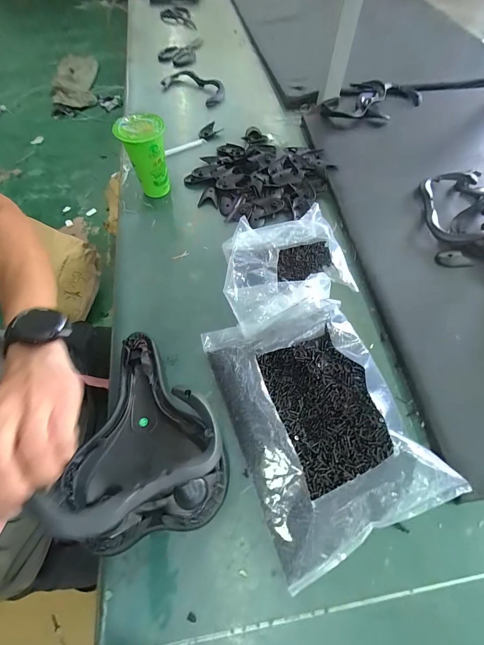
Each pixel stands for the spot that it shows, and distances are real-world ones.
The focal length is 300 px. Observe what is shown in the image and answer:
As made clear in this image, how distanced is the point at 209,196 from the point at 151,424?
45.9 centimetres

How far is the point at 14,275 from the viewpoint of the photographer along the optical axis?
34.8 centimetres

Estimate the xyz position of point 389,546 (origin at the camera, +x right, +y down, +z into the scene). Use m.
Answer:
(0.169, 0.257, 0.340)

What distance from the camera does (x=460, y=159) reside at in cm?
67.8

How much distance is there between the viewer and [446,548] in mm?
340

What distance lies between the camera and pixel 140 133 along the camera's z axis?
51.3cm

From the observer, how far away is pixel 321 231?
0.523 meters

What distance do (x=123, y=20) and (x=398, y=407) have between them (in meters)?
2.805

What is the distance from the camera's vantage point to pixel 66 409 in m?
0.231

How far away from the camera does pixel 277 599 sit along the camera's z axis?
316 millimetres

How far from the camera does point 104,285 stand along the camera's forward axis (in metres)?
1.262

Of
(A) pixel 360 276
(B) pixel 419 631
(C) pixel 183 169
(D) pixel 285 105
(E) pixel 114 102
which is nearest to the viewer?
(B) pixel 419 631

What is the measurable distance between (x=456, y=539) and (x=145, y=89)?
1153 millimetres

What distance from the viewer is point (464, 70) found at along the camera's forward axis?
948mm

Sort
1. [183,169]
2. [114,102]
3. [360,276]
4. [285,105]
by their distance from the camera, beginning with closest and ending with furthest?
[360,276]
[183,169]
[285,105]
[114,102]

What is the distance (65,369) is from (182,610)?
0.928 feet

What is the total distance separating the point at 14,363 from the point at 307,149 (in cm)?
67.6

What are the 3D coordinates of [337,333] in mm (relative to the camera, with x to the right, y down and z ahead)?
(147, 17, 457)

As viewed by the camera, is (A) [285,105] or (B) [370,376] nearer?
(B) [370,376]

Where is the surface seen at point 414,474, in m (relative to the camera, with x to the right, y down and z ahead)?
(0.194, 0.171, 0.334)

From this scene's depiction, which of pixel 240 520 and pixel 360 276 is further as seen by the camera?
pixel 360 276

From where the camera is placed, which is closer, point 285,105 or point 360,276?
point 360,276

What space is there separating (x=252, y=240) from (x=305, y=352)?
0.225 metres
